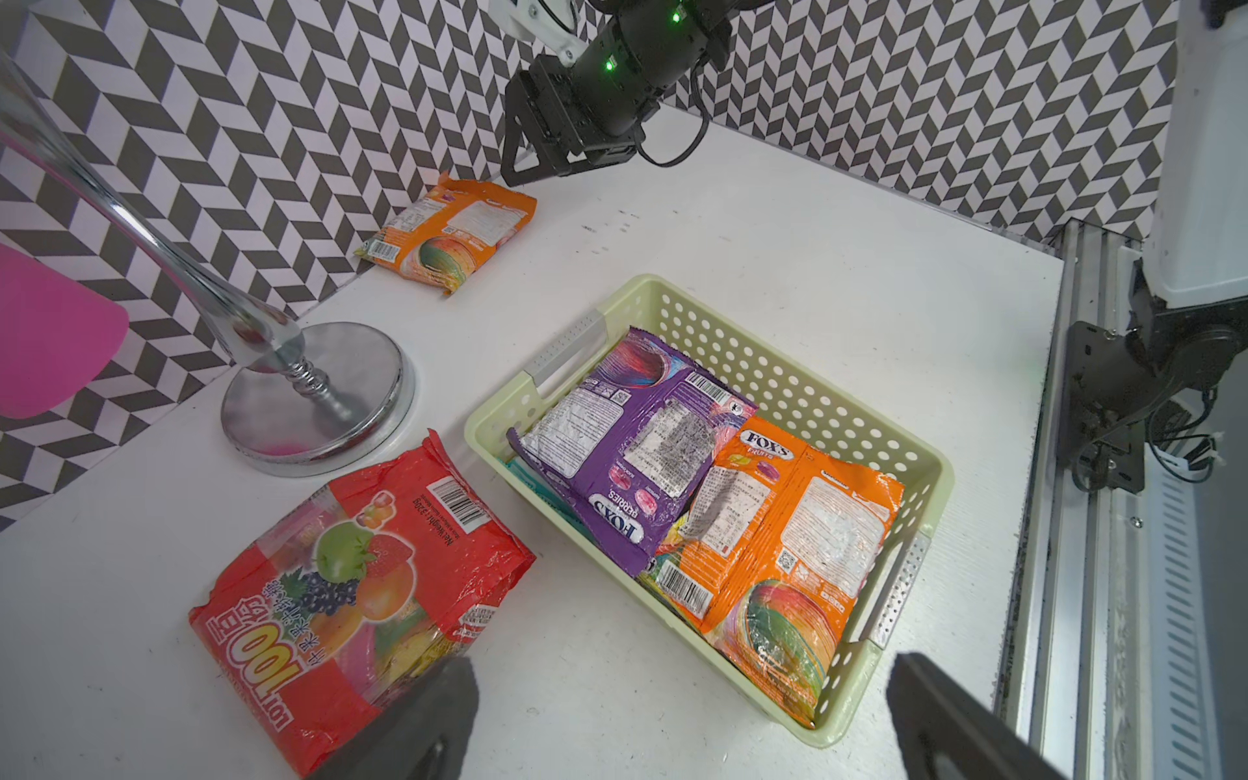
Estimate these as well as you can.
direct distance the purple packet located at x=628, y=433–the red fruit-printed bag located at x=358, y=587	198 millimetres
more remote of the pale yellow-green basket and the red fruit-printed bag	the pale yellow-green basket
the purple packet grip opening	119 millimetres
